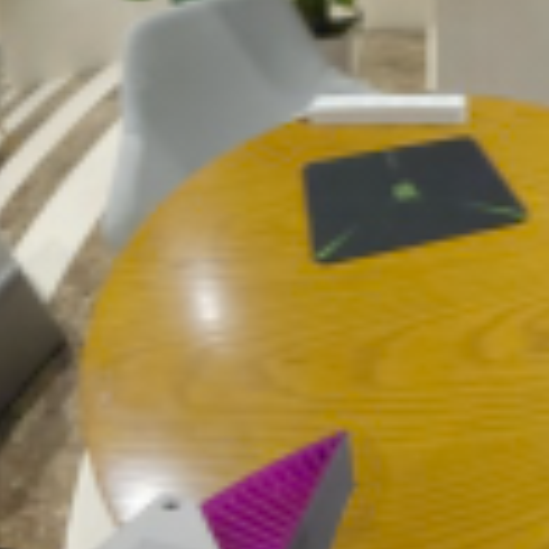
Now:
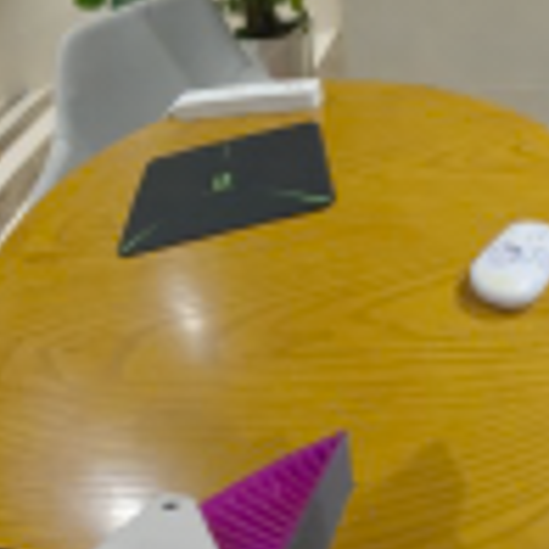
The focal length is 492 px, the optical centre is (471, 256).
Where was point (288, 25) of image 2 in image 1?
[342, 25]
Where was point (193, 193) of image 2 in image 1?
[376, 202]
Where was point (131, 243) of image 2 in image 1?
[327, 250]
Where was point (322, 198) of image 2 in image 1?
[510, 211]
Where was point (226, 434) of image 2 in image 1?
[515, 419]
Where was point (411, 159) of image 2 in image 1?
out of view
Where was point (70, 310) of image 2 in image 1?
[273, 319]
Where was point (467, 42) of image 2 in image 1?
out of view
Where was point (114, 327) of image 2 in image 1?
[346, 334]
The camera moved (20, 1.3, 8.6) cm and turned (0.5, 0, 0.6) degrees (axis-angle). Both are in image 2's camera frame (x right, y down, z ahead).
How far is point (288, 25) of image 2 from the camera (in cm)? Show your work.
Same point in image 1: (342, 25)
Lens distortion: too large to triangulate
Depth: about 174.5 cm
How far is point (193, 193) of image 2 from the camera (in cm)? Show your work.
Same point in image 1: (376, 202)
Lens distortion: too large to triangulate
Depth: about 48.7 cm
